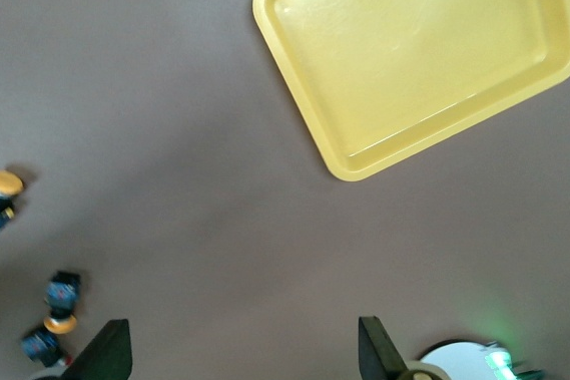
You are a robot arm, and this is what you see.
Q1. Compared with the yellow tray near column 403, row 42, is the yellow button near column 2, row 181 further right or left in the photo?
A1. left

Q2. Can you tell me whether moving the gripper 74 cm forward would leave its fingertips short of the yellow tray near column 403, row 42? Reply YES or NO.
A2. NO.

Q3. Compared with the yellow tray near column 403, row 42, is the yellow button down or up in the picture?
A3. down

